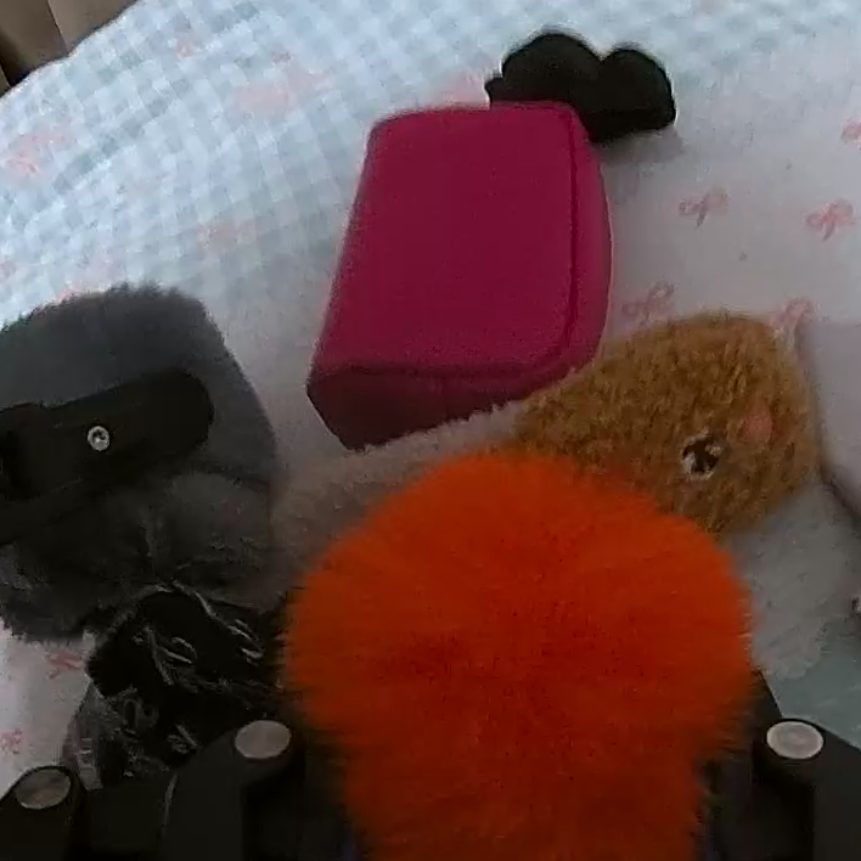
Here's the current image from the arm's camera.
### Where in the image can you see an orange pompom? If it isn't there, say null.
[521, 699]

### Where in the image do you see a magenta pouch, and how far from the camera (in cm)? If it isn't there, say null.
[472, 262], 17.9 centimetres

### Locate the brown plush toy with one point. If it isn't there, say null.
[691, 432]

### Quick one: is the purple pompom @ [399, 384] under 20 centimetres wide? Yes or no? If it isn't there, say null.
null

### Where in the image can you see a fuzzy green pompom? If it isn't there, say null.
null

